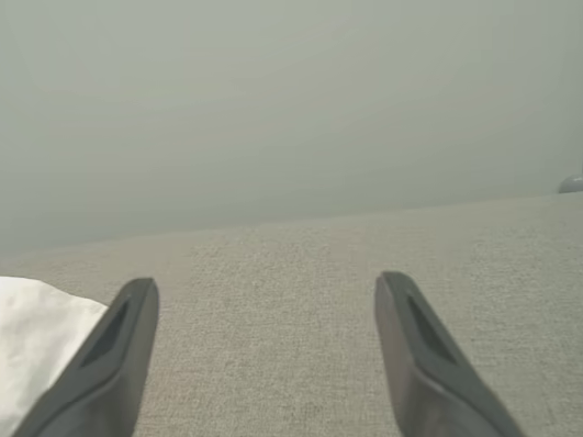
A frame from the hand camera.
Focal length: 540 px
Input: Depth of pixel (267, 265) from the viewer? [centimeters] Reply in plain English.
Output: The camera is separated from pixel (267, 265) by 37.4 centimeters.
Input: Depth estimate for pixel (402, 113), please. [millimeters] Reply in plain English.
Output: Looking through the camera, pixel (402, 113) is about 659 millimeters away.
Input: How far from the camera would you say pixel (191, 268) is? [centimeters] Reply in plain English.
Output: The range from the camera to pixel (191, 268) is 39.1 centimeters.
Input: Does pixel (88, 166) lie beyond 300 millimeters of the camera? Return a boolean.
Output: true
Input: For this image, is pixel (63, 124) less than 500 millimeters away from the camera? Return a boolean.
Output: false
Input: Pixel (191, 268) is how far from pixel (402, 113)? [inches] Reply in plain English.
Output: Measured point to point, pixel (402, 113) and pixel (191, 268) are 14.8 inches apart.
